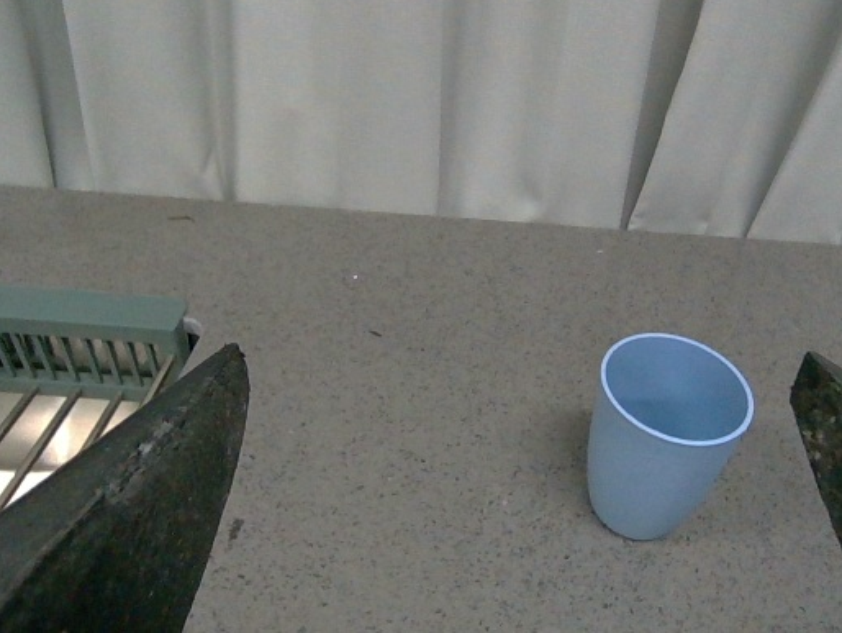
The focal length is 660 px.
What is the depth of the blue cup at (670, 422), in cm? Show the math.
True size ~ 11.4 cm
Edge pixels: (650, 538), (686, 338)
Size in pixels = sqrt((686 - 650)**2 + (538 - 338)**2) = 203 px
Depth = focal length * true size / size in pixels = 660 * 11.4 / 203 = 37.1 cm
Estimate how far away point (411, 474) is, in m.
0.404
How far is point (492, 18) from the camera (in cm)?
56.1
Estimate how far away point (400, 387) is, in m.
0.464
